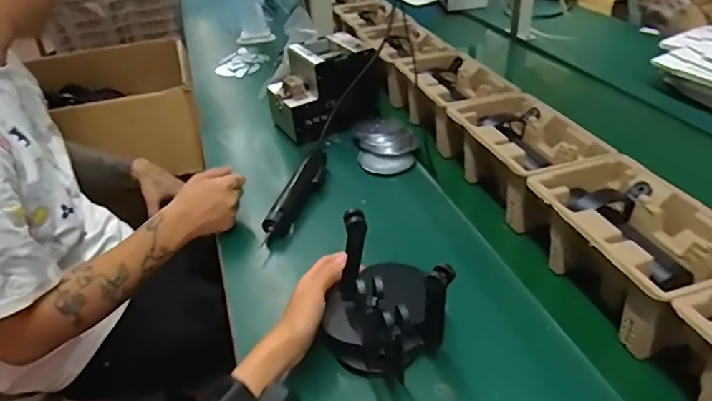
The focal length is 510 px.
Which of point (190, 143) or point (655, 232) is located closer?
point (655, 232)

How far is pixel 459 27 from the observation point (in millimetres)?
1658

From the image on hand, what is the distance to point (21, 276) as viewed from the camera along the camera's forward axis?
0.57 meters

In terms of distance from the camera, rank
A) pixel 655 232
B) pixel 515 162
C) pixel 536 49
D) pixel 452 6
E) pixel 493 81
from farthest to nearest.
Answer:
pixel 452 6
pixel 536 49
pixel 493 81
pixel 515 162
pixel 655 232

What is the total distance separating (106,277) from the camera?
63.9 cm

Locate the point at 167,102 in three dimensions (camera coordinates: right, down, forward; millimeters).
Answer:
(-405, -210, 1096)

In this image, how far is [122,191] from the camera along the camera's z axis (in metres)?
1.02

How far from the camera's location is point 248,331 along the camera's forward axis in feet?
2.03

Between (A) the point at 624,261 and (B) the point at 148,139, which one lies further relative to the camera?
(B) the point at 148,139

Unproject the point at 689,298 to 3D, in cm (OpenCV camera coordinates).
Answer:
(29.8, 8.7, 45.6)

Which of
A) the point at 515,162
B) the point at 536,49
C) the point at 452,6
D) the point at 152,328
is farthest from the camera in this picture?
the point at 452,6

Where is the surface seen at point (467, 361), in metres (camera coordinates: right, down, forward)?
(0.119, 0.173, 0.547)

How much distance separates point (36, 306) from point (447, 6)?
1.39m

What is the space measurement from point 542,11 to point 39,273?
1.34 metres

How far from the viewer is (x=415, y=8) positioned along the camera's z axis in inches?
64.38

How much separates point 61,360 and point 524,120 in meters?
0.78

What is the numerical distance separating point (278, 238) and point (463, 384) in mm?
326

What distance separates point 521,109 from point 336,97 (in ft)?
1.05

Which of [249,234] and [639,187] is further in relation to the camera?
[249,234]

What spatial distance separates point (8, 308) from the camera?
56.5 cm

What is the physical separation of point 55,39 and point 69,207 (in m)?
1.36

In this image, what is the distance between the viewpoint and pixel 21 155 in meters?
0.62

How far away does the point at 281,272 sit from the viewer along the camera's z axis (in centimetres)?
69.4
